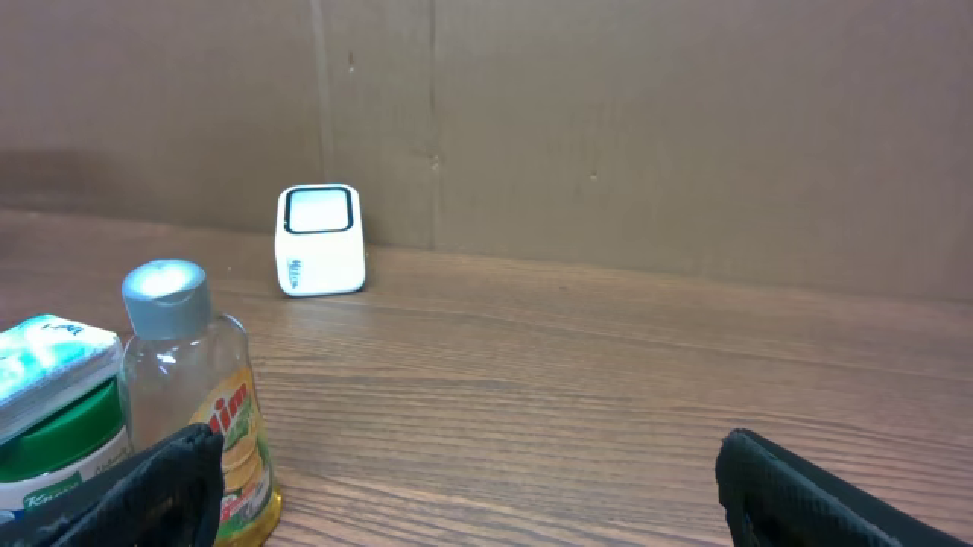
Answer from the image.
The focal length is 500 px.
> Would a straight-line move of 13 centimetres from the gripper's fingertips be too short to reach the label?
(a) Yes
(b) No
(a) Yes
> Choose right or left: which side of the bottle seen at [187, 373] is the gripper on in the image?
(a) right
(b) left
(a) right
